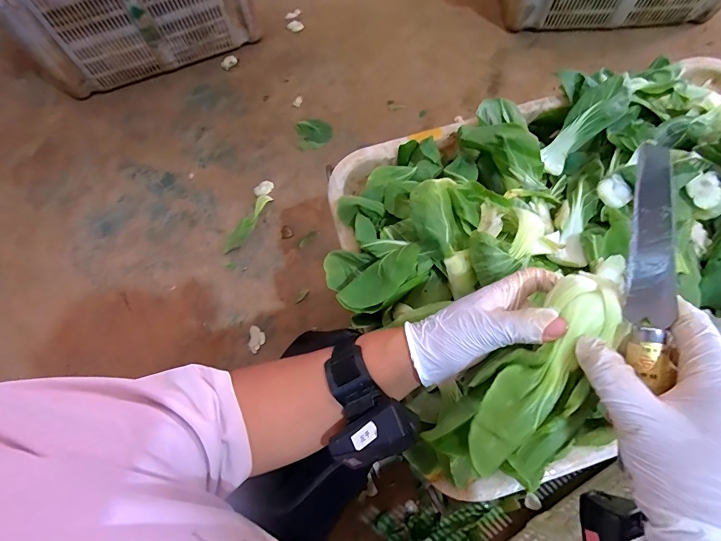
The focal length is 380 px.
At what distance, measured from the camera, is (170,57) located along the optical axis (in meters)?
1.100

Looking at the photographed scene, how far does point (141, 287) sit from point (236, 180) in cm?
35.1

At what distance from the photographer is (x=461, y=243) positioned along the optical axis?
1.424ft

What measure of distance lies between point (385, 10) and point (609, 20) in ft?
2.142

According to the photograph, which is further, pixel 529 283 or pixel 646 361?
pixel 529 283

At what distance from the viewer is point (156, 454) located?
0.834 feet

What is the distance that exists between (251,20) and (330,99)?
31.7 centimetres

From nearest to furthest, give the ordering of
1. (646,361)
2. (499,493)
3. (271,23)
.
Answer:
(646,361), (499,493), (271,23)

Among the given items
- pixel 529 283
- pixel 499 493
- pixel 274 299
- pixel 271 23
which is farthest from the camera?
pixel 271 23

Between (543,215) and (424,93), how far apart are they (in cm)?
76.6

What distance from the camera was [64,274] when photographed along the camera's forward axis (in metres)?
0.917

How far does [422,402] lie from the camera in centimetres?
40.8

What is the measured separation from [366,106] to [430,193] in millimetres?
739

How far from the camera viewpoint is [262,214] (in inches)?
36.97

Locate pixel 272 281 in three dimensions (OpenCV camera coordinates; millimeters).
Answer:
(-202, 25, 876)

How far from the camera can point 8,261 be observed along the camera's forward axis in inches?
37.21

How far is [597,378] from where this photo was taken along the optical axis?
223mm

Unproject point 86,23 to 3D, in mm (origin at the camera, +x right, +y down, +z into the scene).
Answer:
(-674, -607, 941)

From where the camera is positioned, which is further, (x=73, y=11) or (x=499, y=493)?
(x=73, y=11)

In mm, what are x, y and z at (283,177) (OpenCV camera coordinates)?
(-202, -245, 1003)

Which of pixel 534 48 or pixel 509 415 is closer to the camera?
pixel 509 415

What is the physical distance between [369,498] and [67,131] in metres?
1.177

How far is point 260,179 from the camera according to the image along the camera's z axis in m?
1.006
